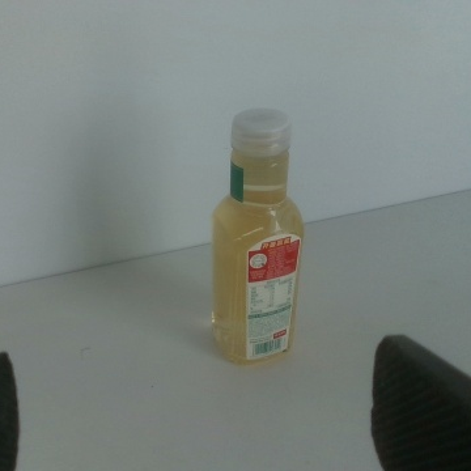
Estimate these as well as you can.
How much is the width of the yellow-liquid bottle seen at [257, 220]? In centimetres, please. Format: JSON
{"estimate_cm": 6.3}
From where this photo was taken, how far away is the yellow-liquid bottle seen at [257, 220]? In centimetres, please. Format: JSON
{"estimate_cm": 39.9}
